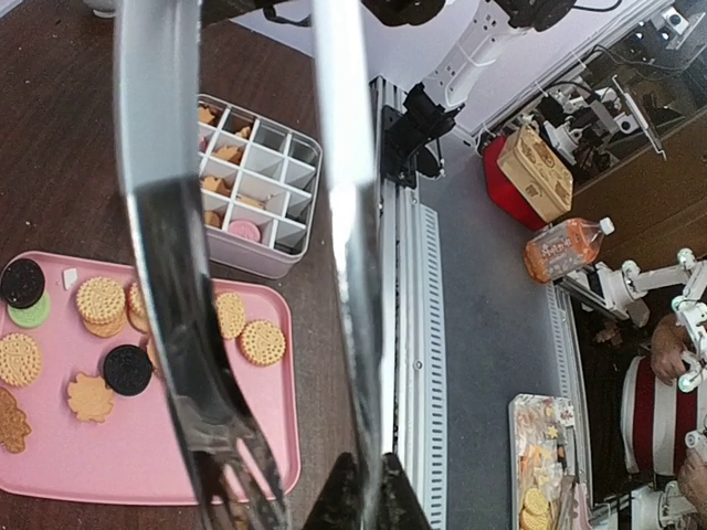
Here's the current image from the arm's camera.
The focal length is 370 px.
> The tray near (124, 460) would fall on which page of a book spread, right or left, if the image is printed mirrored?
right
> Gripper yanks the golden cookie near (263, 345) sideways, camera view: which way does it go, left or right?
right
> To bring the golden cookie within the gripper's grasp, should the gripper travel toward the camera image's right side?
no
